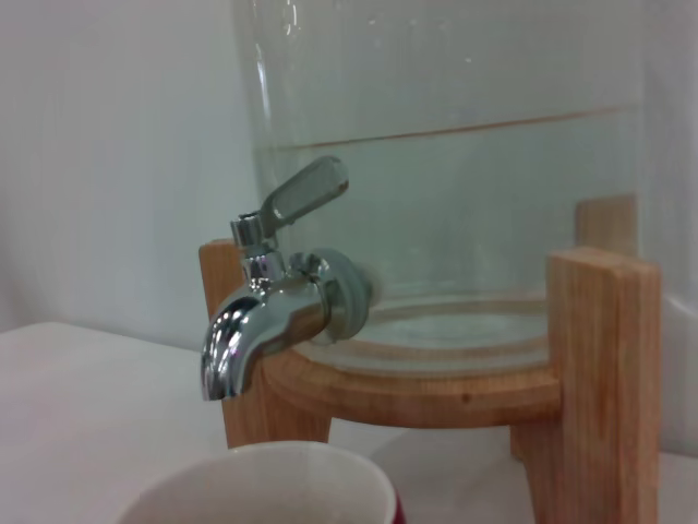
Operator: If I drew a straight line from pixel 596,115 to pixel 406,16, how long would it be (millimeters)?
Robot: Around 74 mm, point to point.
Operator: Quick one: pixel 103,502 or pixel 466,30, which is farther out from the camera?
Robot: Farther: pixel 103,502
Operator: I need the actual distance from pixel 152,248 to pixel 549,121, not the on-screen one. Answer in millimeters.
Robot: Roughly 478 mm.
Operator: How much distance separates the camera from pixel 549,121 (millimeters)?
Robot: The depth is 216 mm.
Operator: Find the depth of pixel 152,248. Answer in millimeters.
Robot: Depth: 620 mm.
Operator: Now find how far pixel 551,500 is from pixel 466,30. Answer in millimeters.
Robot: I get 156 mm.
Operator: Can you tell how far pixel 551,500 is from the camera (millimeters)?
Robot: The depth is 225 mm.
